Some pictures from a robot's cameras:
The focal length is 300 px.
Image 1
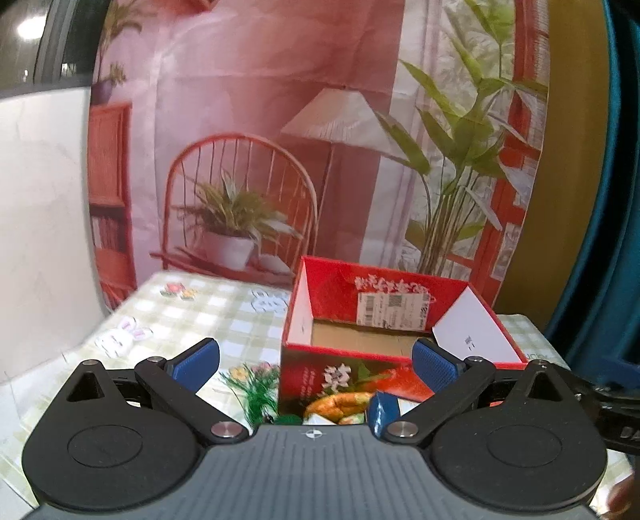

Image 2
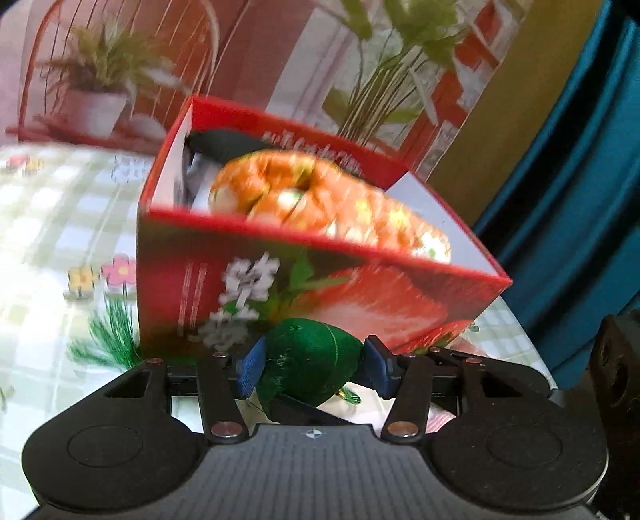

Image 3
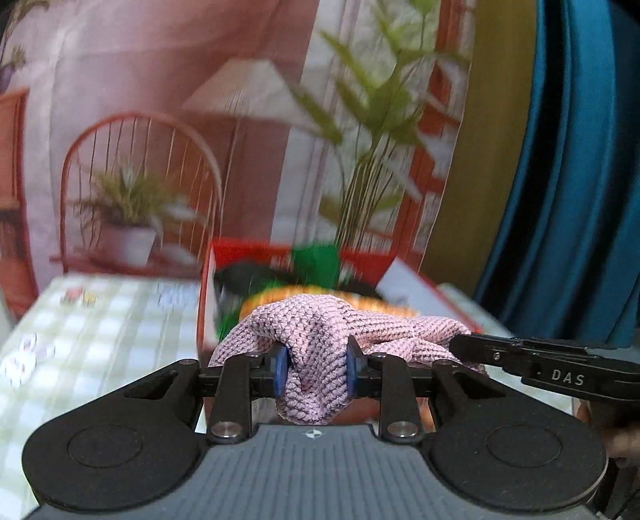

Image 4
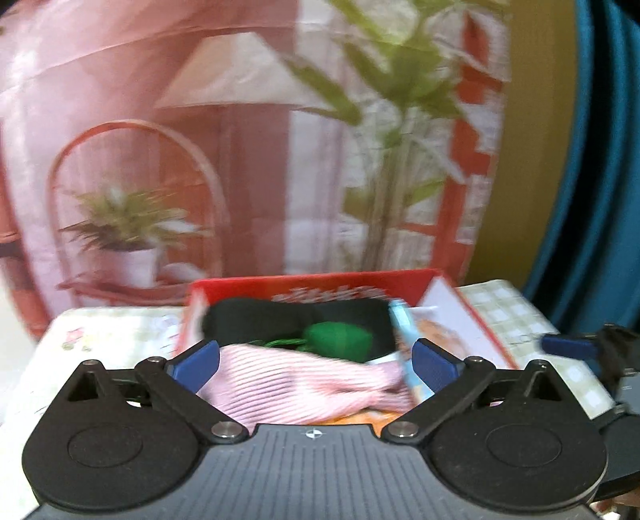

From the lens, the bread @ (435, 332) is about 304 mm away.
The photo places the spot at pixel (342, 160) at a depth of 468 mm.
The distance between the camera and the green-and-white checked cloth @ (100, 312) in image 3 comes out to 385 mm.
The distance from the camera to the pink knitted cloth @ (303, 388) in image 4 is 203 mm.
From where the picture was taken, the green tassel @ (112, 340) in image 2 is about 177 mm away.
